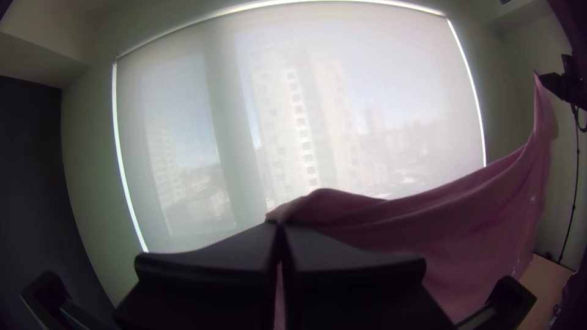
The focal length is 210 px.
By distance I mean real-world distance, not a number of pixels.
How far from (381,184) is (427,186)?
26.8cm

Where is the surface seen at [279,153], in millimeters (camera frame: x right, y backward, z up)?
(4, -793, 58)

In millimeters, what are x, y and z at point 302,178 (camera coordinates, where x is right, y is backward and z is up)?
(90, -803, -34)

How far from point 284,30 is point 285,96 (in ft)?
0.993

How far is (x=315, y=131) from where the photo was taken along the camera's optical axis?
787 mm

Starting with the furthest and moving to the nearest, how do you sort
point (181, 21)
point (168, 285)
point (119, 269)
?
point (119, 269) → point (181, 21) → point (168, 285)

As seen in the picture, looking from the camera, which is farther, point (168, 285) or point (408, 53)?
point (408, 53)

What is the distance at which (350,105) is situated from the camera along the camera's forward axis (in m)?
0.777

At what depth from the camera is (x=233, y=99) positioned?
76.9 cm

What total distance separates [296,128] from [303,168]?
0.509 feet

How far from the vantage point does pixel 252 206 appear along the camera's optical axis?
80.9 cm

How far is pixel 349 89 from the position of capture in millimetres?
770

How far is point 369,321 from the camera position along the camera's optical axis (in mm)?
32

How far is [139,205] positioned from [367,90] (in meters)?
1.106

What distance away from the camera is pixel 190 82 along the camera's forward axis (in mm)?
757

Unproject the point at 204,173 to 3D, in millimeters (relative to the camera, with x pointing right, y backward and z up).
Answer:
(-291, -793, -18)

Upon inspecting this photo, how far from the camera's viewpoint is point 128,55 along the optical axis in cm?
73.0

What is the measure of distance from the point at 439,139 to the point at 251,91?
89.3 cm

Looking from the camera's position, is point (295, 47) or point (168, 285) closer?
point (168, 285)

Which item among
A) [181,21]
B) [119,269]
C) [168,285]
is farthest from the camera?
[119,269]

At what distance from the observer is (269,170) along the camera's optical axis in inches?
31.44

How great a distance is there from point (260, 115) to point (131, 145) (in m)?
0.600
